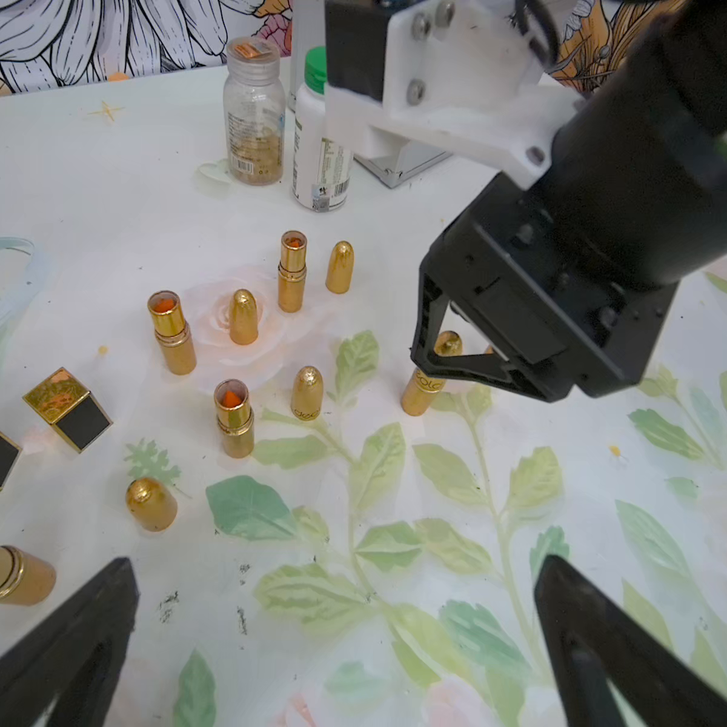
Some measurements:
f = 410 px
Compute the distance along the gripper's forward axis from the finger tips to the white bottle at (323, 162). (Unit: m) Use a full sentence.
Counting only the direction the gripper points, the white bottle at (323, 162) is ahead of the jaw tips by 0.297 metres.
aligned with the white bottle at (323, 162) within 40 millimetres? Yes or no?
No.
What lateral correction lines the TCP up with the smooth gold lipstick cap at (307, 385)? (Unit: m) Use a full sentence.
The side offset from the fingertips to the smooth gold lipstick cap at (307, 385) works out to 0.020 metres left.
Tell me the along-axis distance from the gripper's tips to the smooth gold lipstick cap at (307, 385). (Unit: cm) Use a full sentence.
Looking down the gripper's axis, the fingertips are behind the smooth gold lipstick cap at (307, 385) by 14.2 centimetres.
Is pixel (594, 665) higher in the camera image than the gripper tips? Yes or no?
No.
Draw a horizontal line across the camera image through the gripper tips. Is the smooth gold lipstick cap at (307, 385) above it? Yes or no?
Yes.
